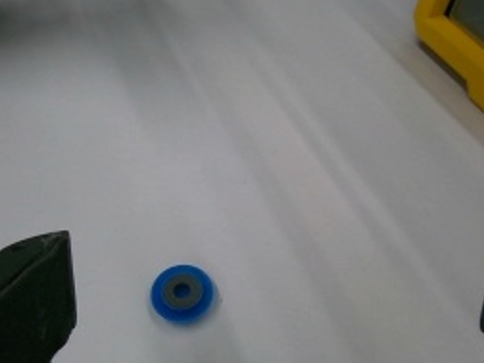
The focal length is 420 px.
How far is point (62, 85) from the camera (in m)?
0.285
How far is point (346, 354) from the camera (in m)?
0.186
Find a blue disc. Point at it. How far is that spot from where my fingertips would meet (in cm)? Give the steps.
Where the fingertips would meet: pixel (268, 237), depth ≈ 11.2 cm
Blue disc: pixel (183, 285), depth ≈ 19.7 cm
Ahead = object depth - fingertip depth = 19.7 - 11.2 = 8.5 cm
Right of the fingertips ≈ -3.3 cm
Down from the fingertips ≈ 2.7 cm
Distance = √(ahead² + right² + down²) = √(8.5² + (-3.3)² + 2.7²) = 9.5 cm
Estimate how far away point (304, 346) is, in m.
0.187
